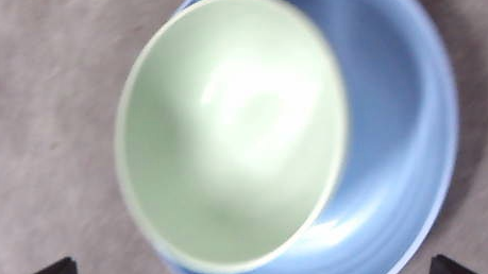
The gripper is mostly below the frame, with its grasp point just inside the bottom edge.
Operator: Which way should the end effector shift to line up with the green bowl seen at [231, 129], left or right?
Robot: left
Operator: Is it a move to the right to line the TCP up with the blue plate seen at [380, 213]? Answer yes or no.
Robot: yes
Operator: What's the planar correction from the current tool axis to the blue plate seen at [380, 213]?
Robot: 7 centimetres to the right; 5 centimetres down
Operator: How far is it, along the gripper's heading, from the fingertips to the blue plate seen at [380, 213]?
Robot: approximately 12 centimetres
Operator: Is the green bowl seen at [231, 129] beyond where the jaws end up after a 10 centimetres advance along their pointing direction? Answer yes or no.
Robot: yes
